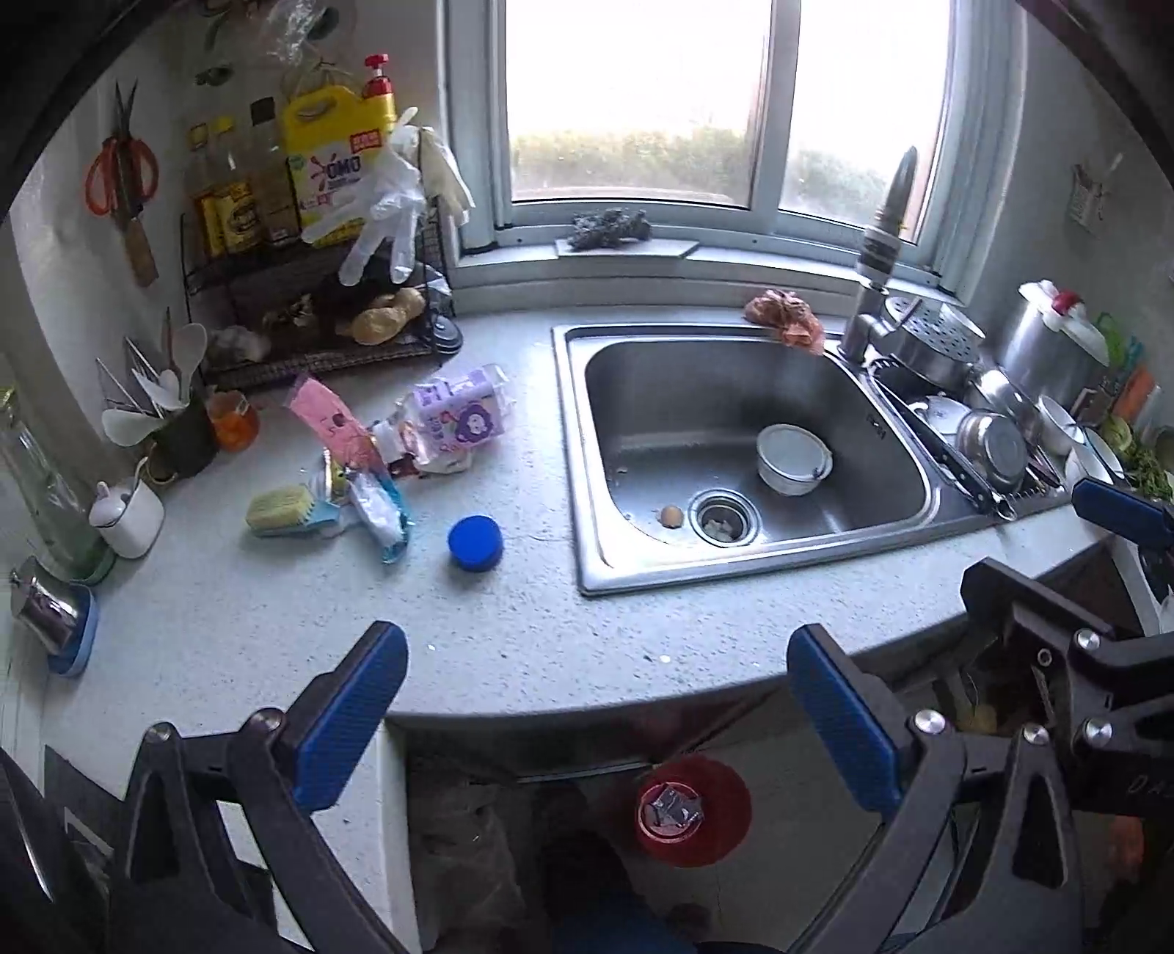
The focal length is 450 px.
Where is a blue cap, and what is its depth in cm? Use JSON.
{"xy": [475, 541], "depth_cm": 33.1}
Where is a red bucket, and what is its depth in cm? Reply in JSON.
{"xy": [694, 812], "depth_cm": 75.8}
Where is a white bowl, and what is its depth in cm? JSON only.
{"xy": [793, 458], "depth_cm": 62.0}
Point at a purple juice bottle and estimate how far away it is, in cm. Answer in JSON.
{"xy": [459, 418], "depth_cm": 37.7}
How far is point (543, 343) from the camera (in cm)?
55.4
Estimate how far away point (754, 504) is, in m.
0.635
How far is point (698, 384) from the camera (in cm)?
64.0
